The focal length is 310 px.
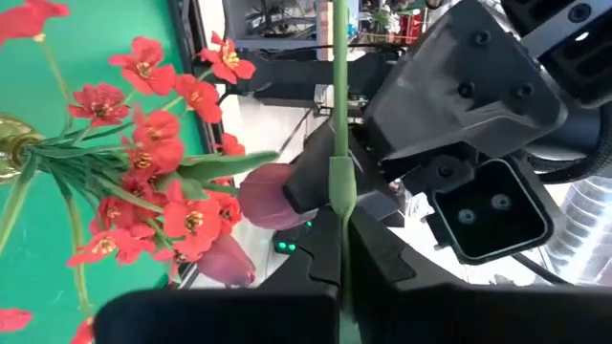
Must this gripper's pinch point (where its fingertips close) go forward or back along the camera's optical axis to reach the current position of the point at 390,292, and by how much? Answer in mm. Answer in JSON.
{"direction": "back", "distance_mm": 51}

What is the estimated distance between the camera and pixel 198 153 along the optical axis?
0.68 meters

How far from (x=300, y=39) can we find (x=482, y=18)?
1.88m

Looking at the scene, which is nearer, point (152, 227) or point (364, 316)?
point (364, 316)

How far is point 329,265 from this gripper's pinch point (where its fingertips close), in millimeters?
44

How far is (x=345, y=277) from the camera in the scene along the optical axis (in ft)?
0.29

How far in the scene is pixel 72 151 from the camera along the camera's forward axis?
0.22m

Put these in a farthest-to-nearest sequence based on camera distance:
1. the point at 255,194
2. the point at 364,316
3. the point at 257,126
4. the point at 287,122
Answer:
1. the point at 287,122
2. the point at 257,126
3. the point at 255,194
4. the point at 364,316

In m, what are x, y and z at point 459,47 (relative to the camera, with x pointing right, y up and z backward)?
(0.060, 0.047, -0.120)

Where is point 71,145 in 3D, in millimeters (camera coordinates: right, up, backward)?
(-168, 17, -221)

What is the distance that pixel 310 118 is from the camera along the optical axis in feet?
14.58

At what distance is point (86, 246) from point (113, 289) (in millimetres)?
428

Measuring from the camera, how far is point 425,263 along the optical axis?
66mm

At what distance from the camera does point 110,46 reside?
1.461ft

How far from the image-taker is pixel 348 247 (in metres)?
0.09

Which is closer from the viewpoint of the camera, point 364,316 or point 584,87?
point 364,316

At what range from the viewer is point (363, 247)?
0.07 m

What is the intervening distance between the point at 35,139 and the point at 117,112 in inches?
4.97

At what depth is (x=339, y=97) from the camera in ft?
0.32

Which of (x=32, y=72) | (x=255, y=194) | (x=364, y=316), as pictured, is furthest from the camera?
(x=32, y=72)

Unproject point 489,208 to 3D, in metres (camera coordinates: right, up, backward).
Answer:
(0.095, -0.020, -0.160)

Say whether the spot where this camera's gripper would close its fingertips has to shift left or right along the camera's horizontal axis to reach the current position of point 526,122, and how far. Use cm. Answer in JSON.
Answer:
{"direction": "right", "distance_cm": 7.0}

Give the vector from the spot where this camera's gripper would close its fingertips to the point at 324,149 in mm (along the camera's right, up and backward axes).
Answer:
(-2, 27, -28)

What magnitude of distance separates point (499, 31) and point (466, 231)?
0.10 metres

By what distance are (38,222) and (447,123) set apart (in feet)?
1.55

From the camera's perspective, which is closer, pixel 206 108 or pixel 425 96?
pixel 425 96

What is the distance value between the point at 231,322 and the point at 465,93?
0.12m
